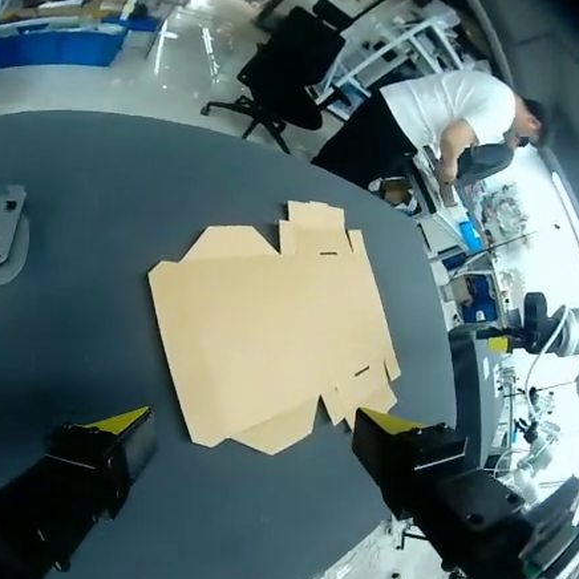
Tell me how wide the box is. (in inches)
Answer: 10.8 inches.
Can you tell how far the box is from the camera, in inches?
Answer: 12.8 inches.
